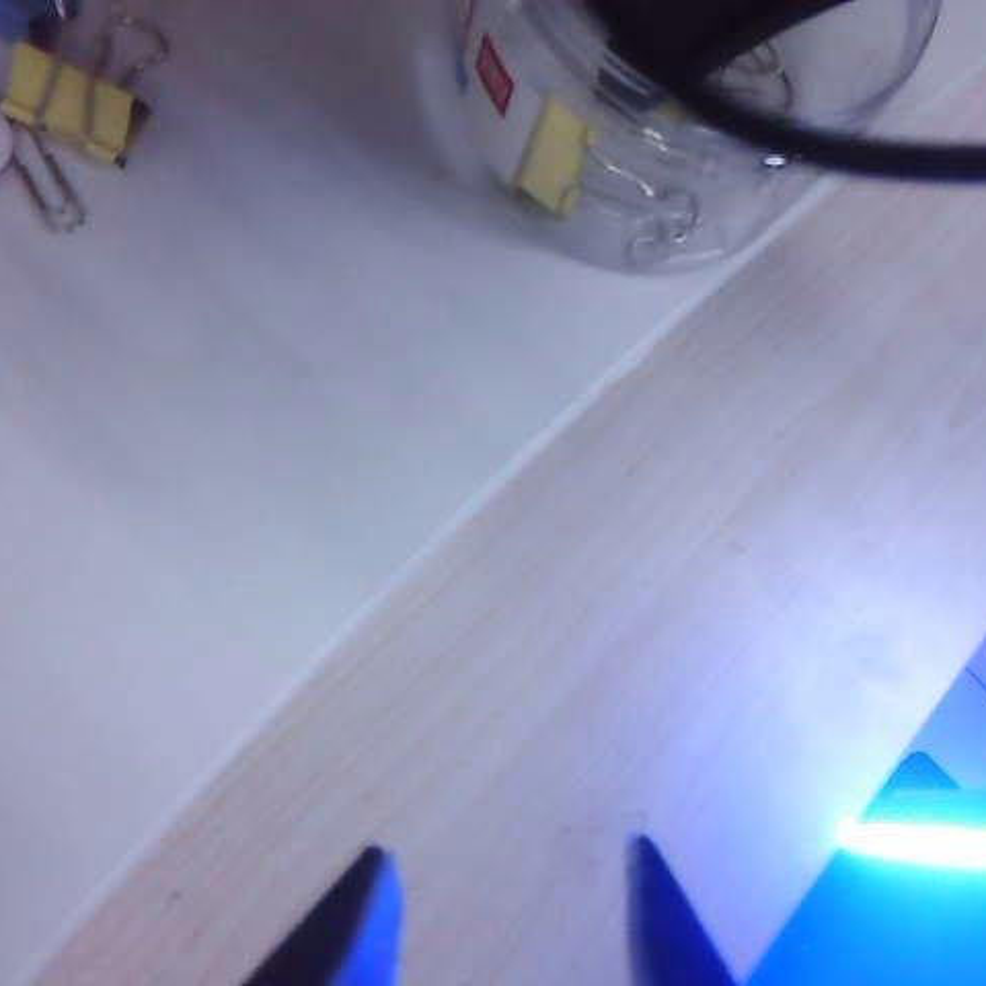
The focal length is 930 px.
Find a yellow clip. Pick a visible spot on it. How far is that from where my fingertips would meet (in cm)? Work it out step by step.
Where the fingertips would meet: at (513, 869), depth ≈ 9.5 cm
Yellow clip: at (50, 97), depth ≈ 20.2 cm
Ahead = object depth − fingertip depth = 20.2 − 9.5 = 10.7 cm
Right of the fingertips ≈ -11.0 cm
Down from the fingertips ≈ -12.4 cm
Distance = √(ahead² + right² + down²) = √(10.7² + (-11.0)² + (-12.4)²) = 19.7 cm
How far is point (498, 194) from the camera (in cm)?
23.6
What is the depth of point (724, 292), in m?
0.320
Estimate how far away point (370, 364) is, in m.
0.220
